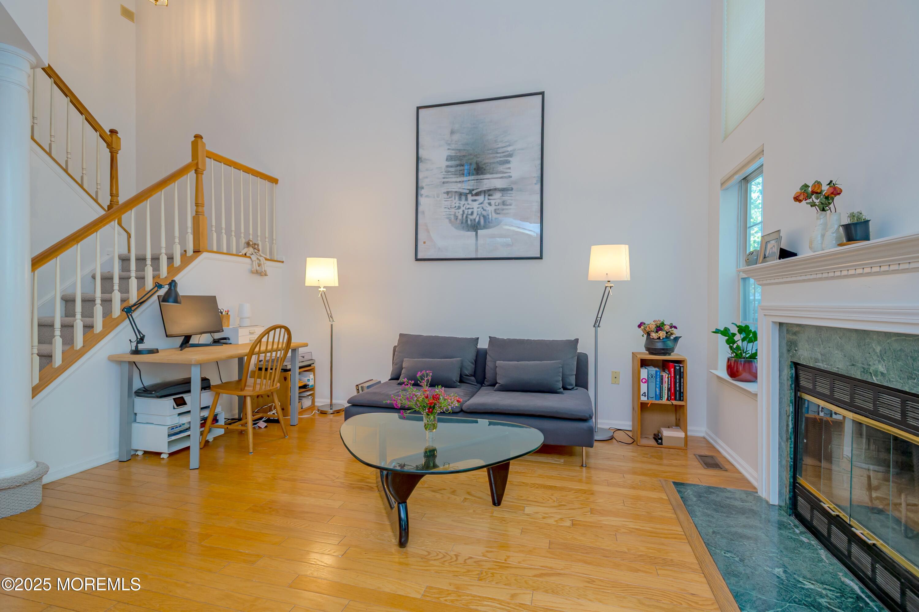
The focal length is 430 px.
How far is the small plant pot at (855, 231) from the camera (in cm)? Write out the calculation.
Endpoints: (842, 230), (869, 230)
Physical size ≈ 10.4 cm
Size in the image = 869 − 842 = 27 px
Depth = focal length × physical size ÷ size in the image = 430 × 10.4 ÷ 27 = 165.6 cm
